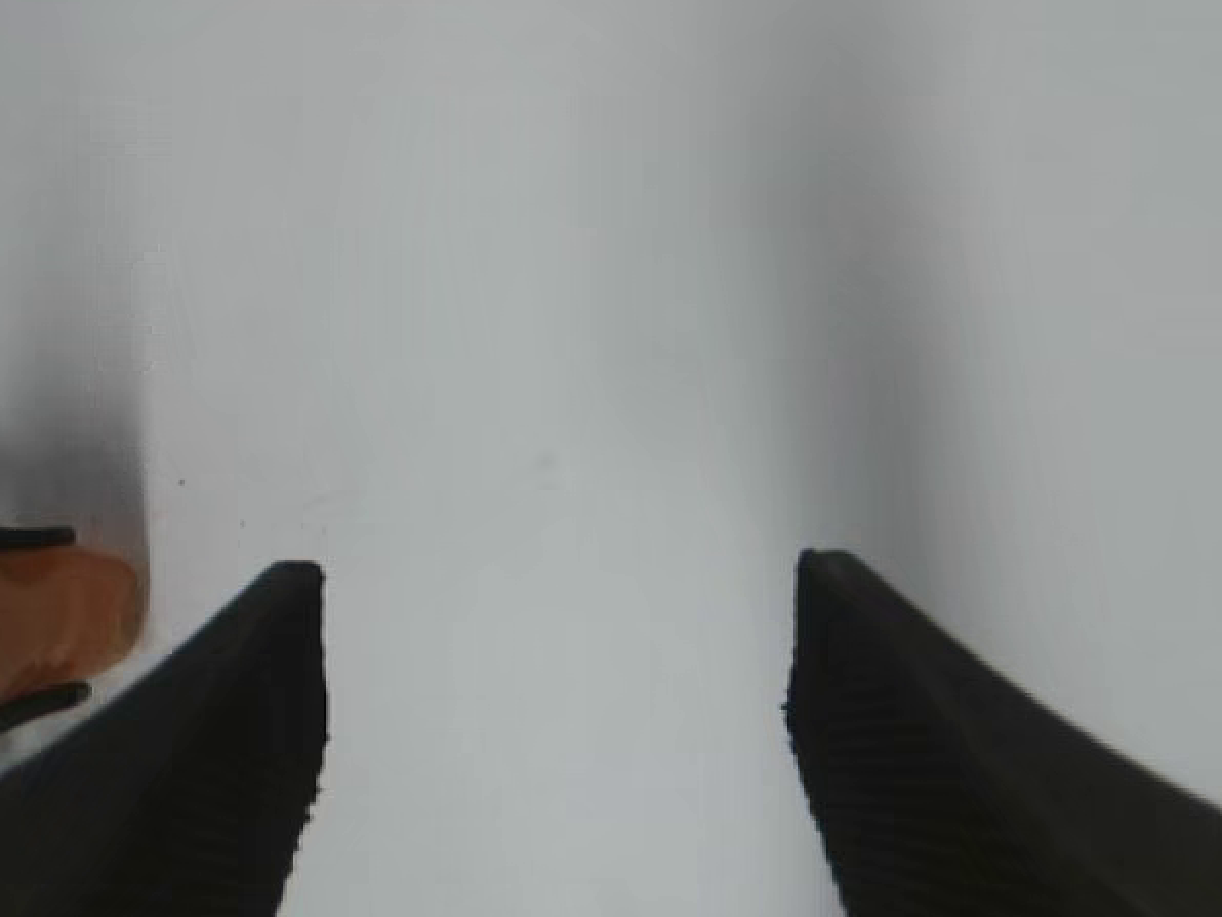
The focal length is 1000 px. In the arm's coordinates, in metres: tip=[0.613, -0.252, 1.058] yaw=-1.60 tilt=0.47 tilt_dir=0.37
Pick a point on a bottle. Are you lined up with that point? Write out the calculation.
Bottle: at (13, 622)
Going straight down, the gripper lands at: (684, 488)
Error right in the picture ≈ -0.233 m
Error up in the picture ≈ -0.043 m
Picture right, in the arm's axes = (cos(yaw), sin(yaw)) = (cos(-1.60), sin(-1.60)) = (-0.029, -1.000)
Picture up, in the arm's axes = (-sin(yaw), cos(yaw)) = (1.000, -0.029)
Move = error right * picture right + error up * picture up = -0.233 * (-0.029, -1.000) + (-0.043) * (1.000, -0.029) = (-0.036, 0.234) m
Target = tip + move = (0.613, -0.252) + (-0.036, 0.234) = (0.577, -0.018) m
Distance to move = sqrt((-0.036)^2 + 0.234^2) = 0.237 m
Lined up (within 0.02 m)? 0.237 >= 0.02, so no
